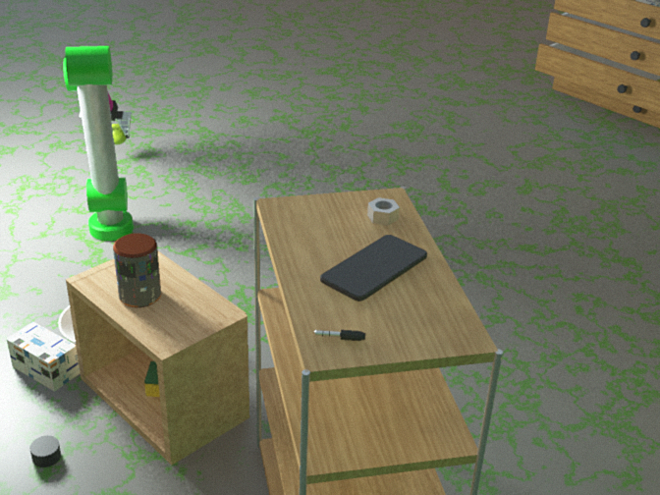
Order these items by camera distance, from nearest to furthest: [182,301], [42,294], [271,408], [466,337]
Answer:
1. [466,337]
2. [271,408]
3. [182,301]
4. [42,294]

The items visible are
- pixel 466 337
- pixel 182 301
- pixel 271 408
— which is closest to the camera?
pixel 466 337

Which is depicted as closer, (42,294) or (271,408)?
(271,408)

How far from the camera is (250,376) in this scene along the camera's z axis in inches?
67.05

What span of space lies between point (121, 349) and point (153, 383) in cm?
14.0

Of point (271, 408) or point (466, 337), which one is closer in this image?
point (466, 337)

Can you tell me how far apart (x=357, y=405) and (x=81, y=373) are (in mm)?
730

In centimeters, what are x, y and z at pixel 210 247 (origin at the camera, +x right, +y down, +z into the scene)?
(-28.7, 0.1, 208.8)

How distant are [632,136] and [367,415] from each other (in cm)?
186.8

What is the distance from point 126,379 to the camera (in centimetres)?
165.7

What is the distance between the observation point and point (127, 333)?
1.437 metres

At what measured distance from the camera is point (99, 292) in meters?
1.523

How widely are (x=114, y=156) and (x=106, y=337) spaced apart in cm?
52.1

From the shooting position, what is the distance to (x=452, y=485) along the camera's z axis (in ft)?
4.890

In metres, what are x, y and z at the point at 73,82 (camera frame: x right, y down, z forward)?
(-0.545, -0.351, 1.832)

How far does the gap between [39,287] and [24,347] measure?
12.17 inches

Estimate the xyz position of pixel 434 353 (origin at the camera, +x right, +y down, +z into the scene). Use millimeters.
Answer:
(118, 119, 994)

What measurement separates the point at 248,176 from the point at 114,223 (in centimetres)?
44.8

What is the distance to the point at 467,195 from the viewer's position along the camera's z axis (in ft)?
7.697

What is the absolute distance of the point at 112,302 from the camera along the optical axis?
150.0 cm

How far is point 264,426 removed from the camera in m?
1.589

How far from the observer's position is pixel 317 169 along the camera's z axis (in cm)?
244.8
